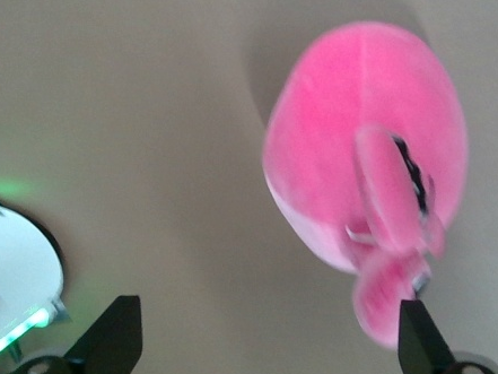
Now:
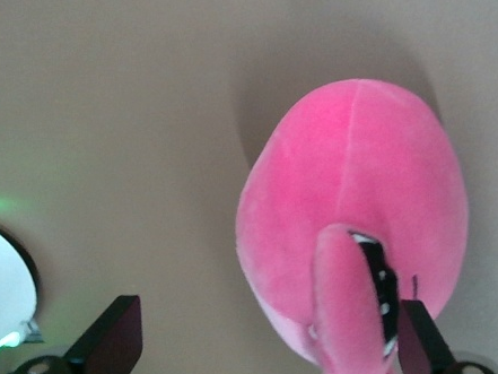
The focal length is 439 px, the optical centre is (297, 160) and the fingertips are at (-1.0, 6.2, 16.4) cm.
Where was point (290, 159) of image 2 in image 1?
[313, 91]
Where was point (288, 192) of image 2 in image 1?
[315, 117]
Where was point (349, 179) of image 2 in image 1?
[368, 98]
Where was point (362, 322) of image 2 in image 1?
[404, 191]
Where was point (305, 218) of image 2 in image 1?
[333, 134]
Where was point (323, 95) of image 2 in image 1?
[334, 35]
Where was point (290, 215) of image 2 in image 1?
[319, 134]
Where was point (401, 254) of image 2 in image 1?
[419, 155]
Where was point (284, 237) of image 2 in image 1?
[315, 154]
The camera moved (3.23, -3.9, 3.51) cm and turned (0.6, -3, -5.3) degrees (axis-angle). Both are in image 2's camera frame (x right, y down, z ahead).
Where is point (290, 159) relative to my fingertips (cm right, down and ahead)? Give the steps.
Same point in image 1: (313, 91)
Lens distortion: small
With the camera's turn undone = (313, 91) rotated by (-0.6, 3, 5.3) degrees = (342, 98)
Shift in y = 98 - 159 = -61 px
Pixels from centre = 98 - 160 = -62 px
Depth = (focal length * move down - pixels from centre * move ahead) / shift = (439 * (-3.9) - (-62) * 3.51) / (-61) = (-1712.1 - (-217.62)) / (-61) = -1494.48 / (-61) = 24.5 cm
Right of the camera = (x - centre x) * depth / focal length = (290 - 297) * 24.5 / 439 = -0.4 cm
Down from the camera = (y - centre y) * depth / focal length = (159 - 160) * 24.5 / 439 = -0.1 cm
Offset = (right, down, depth) - fingertips = (-0.4, -0.1, 24.5) - (-1.0, 6.2, 16.4) = (0.6, -6.3, 8.1) cm
Would closing now pinch that exact spot? no
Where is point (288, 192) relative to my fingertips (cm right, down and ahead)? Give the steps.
Same point in image 1: (315, 117)
Lens distortion: small
With the camera's turn undone = (315, 117) rotated by (-0.6, 3, 5.3) degrees = (342, 124)
Shift in y = 124 - 192 = -68 px
Pixels from centre = 124 - 160 = -36 px
Depth = (focal length * move down - pixels from centre * move ahead) / shift = (439 * (-3.9) - (-36) * 3.51) / (-68) = (-1712.1 - (-126.36)) / (-68) = -1585.74 / (-68) = 23.3 cm
Right of the camera = (x - centre x) * depth / focal length = (288 - 297) * 23.3 / 439 = -0.5 cm
Down from the camera = (y - centre y) * depth / focal length = (192 - 160) * 23.3 / 439 = 1.7 cm
Offset = (right, down, depth) - fingertips = (-0.5, 1.7, 23.3) - (-1.0, 6.2, 16.4) = (0.5, -4.5, 6.9) cm
Would closing now pinch that exact spot? no
